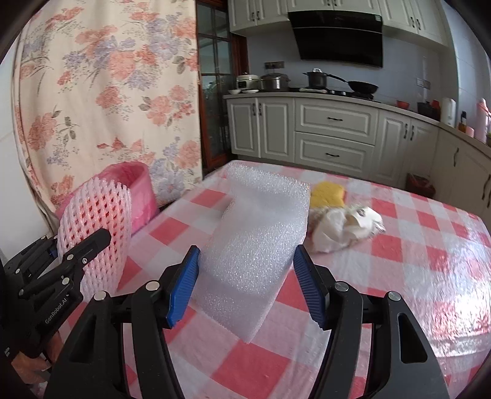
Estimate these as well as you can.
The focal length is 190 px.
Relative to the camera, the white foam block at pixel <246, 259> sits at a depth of 10.2 cm.
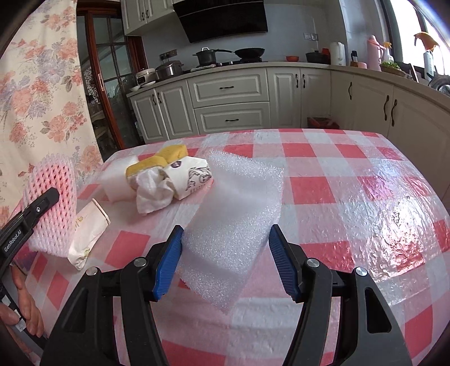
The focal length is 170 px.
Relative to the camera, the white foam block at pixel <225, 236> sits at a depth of 10.5 cm.
